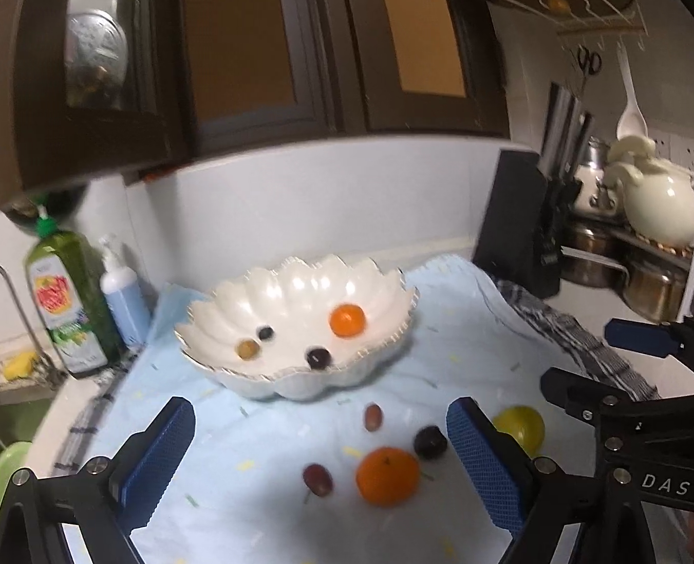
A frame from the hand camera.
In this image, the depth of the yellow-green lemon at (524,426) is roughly 7.7 inches.
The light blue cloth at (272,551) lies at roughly 6.1 inches from the camera.
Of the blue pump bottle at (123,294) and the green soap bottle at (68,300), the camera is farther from the blue pump bottle.
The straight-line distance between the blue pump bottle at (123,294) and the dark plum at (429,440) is 17.0 inches.
